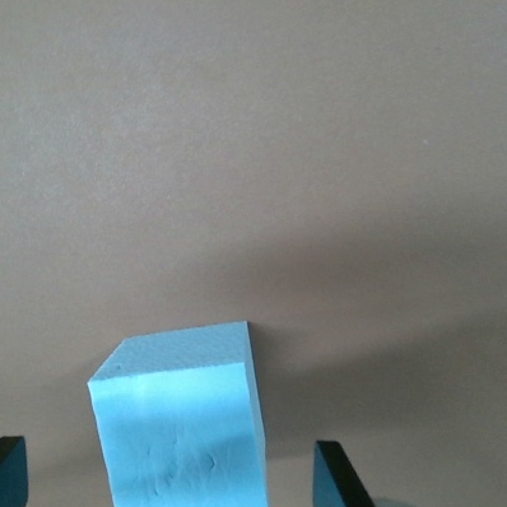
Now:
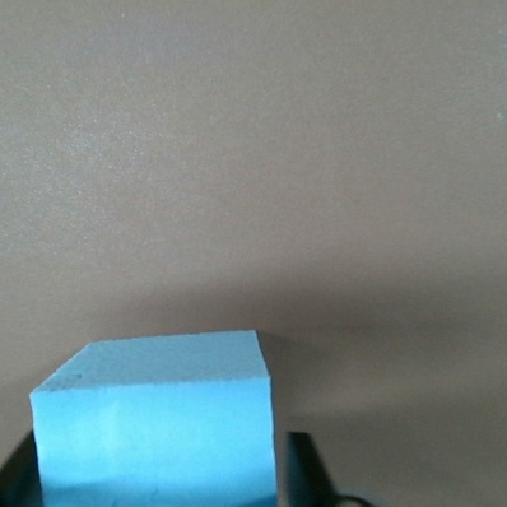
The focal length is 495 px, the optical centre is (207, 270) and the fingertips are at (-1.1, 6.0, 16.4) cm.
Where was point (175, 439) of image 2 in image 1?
[185, 405]
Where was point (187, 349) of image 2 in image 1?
[194, 341]
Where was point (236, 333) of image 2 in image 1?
[231, 323]
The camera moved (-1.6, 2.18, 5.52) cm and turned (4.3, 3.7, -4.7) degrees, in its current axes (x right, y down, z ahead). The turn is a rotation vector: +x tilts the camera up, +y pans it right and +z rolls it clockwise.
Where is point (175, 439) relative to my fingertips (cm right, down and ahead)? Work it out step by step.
In image 1: (185, 405)
Lens distortion: small
Corrected for the turn = (185, 405) rotated by (-4.3, -3.7, 4.7) degrees = (139, 443)
Shift in x = 139 - 175 = -36 px
Pixels from centre = 139 - 207 = -68 px
Depth = (focal length * move right - pixels from centre * move ahead) / shift = (495 * (-1.6) - (-68) * 5.52) / (-36) = (-792 - (-375.36)) / (-36) = -416.64 / (-36) = 11.6 cm
Right of the camera = (x - centre x) * depth / focal length = (175 - 207) * 11.6 / 495 = -0.7 cm
Down from the camera = (y - centre y) * depth / focal length = (439 - 270) * 11.6 / 495 = 4.0 cm
From the fingertips = (right, down, depth) - fingertips = (-0.7, 4.0, 11.6) - (-1.1, 6.0, 16.4) = (0.4, -2.0, -4.8) cm
If I closed now, would that point be between the fingertips? no
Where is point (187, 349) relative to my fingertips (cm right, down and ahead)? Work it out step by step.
In image 1: (194, 341)
Lens distortion: small
Corrected for the turn = (194, 341) rotated by (-4.3, -3.7, 4.7) degrees = (154, 377)
Shift in x = 154 - 187 = -33 px
Pixels from centre = 154 - 207 = -53 px
Depth = (focal length * move right - pixels from centre * move ahead) / shift = (495 * (-1.6) - (-53) * 5.52) / (-33) = (-792 - (-292.56)) / (-33) = -499.44 / (-33) = 15.1 cm
Right of the camera = (x - centre x) * depth / focal length = (187 - 207) * 15.1 / 495 = -0.6 cm
Down from the camera = (y - centre y) * depth / focal length = (349 - 270) * 15.1 / 495 = 2.4 cm
From the fingertips = (right, down, depth) - fingertips = (-0.6, 2.4, 15.1) - (-1.1, 6.0, 16.4) = (0.5, -3.6, -1.3) cm
If I closed now, would that point be between the fingertips? no
